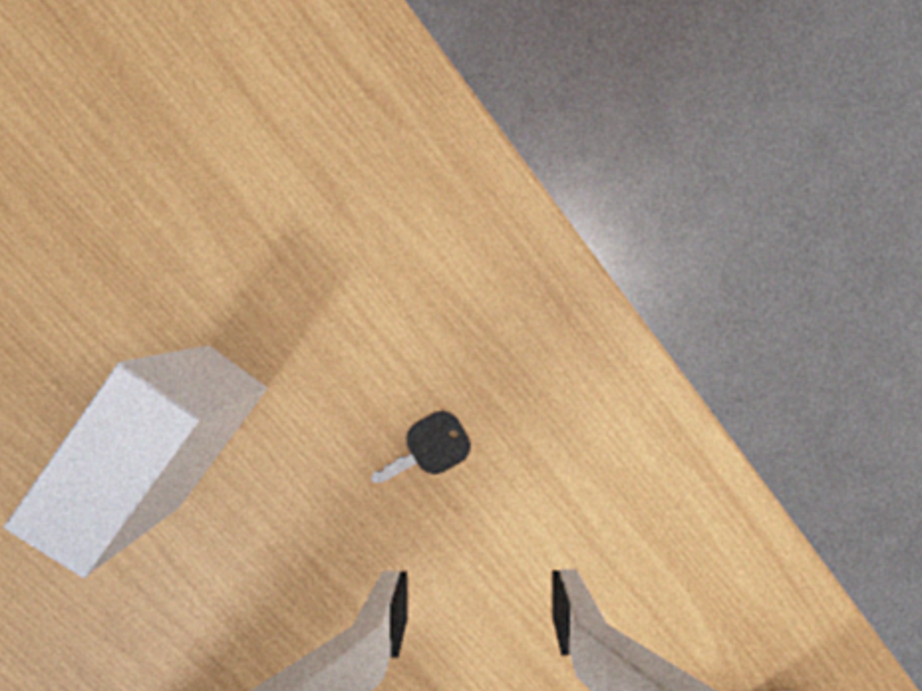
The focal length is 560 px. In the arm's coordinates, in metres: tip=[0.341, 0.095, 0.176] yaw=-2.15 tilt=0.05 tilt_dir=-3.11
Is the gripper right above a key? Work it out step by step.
Key: at (430, 447)
Going straight down, the gripper lands at: (472, 462)
Gap right in the picture: about -0.020 m
Gap up in the picture: about 0.008 m
Picture right, in the arm's axes = (cos(yaw), sin(yaw)) = (cos(-2.15), sin(-2.15)) = (-0.547, -0.837)
Picture up, in the arm's axes = (-sin(yaw), cos(yaw)) = (0.837, -0.547)
Move = gap right * picture right + gap up * picture up = -0.020 * (-0.547, -0.837) + 0.008 * (0.837, -0.547) = (0.018, 0.012) m
Target = tip + move = (0.341, 0.095) + (0.018, 0.012) = (0.359, 0.107) m
Distance to move = sqrt(0.018^2 + 0.012^2) = 0.022 m
Lined up (within 0.02 m)? 0.022 >= 0.02, so no
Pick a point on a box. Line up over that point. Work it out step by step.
Box: at (134, 455)
Going straight down, the gripper lands at: (472, 462)
Gap right in the picture: about -0.113 m
Gap up in the picture: about 0.024 m
Picture right, in the arm's axes = (cos(yaw), sin(yaw)) = (cos(-2.15), sin(-2.15)) = (-0.547, -0.837)
Picture up, in the arm's axes = (-sin(yaw), cos(yaw)) = (0.837, -0.547)
Move = gap right * picture right + gap up * picture up = -0.113 * (-0.547, -0.837) + 0.024 * (0.837, -0.547) = (0.082, 0.081) m
Target = tip + move = (0.341, 0.095) + (0.082, 0.081) = (0.423, 0.176) m
Distance to move = sqrt(0.082^2 + 0.081^2) = 0.115 m
Already lined up (within 0.02 m)? 0.115 >= 0.02, so no
